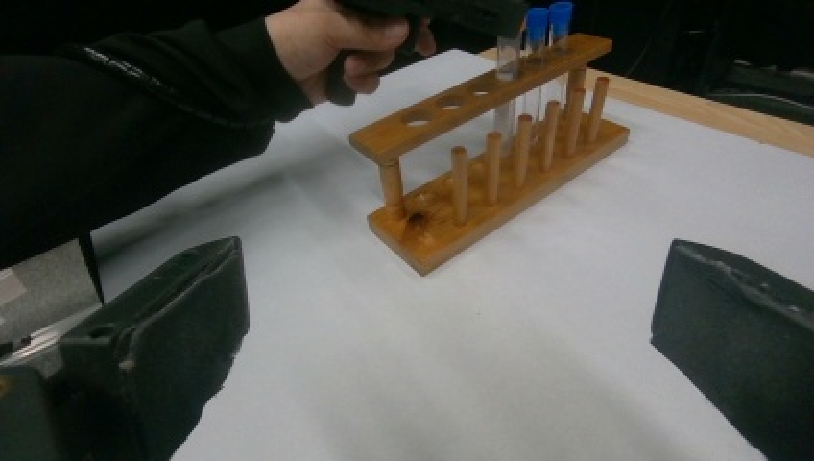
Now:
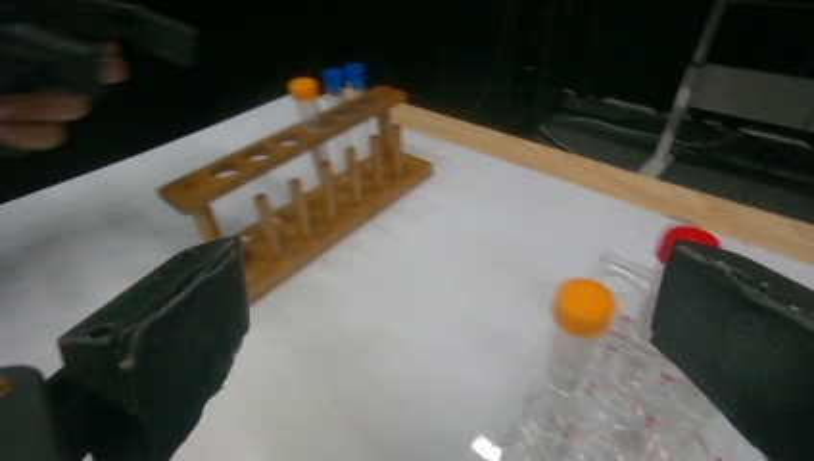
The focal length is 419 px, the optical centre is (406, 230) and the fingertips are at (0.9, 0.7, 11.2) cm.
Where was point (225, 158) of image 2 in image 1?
[418, 105]
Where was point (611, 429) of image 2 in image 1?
out of view
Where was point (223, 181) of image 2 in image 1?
[414, 131]
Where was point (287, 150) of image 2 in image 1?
[477, 101]
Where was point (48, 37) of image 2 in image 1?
out of view
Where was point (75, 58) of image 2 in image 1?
out of view
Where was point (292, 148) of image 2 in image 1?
[483, 100]
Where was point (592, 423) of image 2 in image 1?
out of view
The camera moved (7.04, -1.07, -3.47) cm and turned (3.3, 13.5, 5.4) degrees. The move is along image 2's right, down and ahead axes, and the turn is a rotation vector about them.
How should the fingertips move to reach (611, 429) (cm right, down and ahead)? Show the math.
Match in image 1: out of view, so can't triangulate
Depth ~ 16.7 cm
Right of the camera = (x - centre x) * depth / focal length = (611 - 406) * 16.7 / 419 = 8.2 cm
Down from the camera = (y - centre y) * depth / focal length = (429 - 230) * 16.7 / 419 = 7.9 cm
From the fingertips = (right, down, depth) - fingertips = (8.2, 7.9, 16.7) - (0.9, 0.7, 11.2) = (7.3, 7.2, 5.5) cm
Is that point where the fingertips would close? no
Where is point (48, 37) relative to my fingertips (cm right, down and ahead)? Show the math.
Match in image 1: out of view, so can't triangulate
Depth ~ 19.8 cm
Right of the camera = (x - centre x) * depth / focal length = (48 - 406) * 19.8 / 419 = -16.9 cm
Down from the camera = (y - centre y) * depth / focal length = (37 - 230) * 19.8 / 419 = -9.1 cm
From the fingertips = (right, down, depth) - fingertips = (-16.9, -9.1, 19.8) - (0.9, 0.7, 11.2) = (-17.8, -9.8, 8.6) cm
Is that point where the fingertips would close? no
